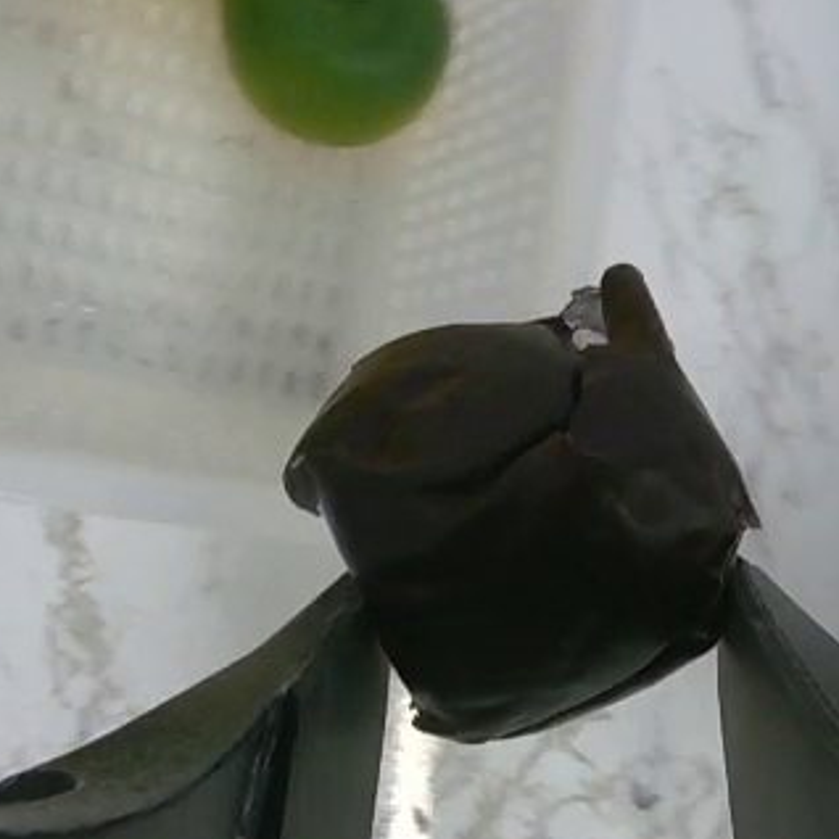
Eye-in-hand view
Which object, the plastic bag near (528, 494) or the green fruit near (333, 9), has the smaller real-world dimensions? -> The plastic bag.
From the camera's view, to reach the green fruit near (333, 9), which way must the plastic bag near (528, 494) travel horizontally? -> Left.
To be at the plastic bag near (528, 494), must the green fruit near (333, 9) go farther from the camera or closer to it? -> Closer.
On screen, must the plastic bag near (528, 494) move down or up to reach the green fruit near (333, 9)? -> Up.
